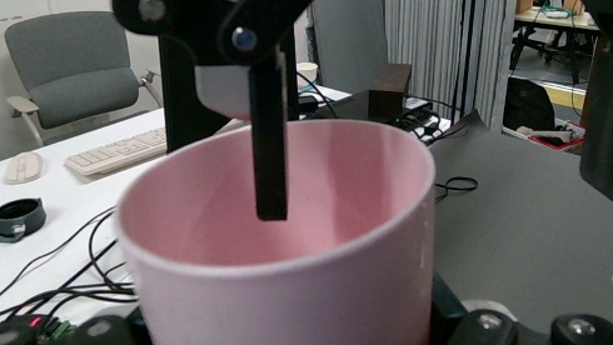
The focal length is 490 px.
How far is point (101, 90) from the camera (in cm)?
204.5
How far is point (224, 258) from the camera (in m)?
0.13
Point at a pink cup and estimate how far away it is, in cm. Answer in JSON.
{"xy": [305, 306], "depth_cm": 8.0}
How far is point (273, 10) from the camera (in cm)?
10.0
